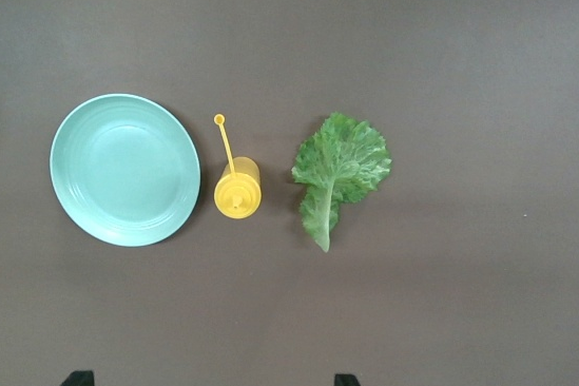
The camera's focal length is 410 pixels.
- Is the list [the green lettuce leaf, the yellow squeeze bottle seen at (x=238, y=186)] already sorted by image x from largest to smallest, with x growing rightward?
- Yes
- Suppose the robot picks up the yellow squeeze bottle seen at (x=238, y=186), then the green lettuce leaf. Which way does its hand move between the picks, left or right?
- Right
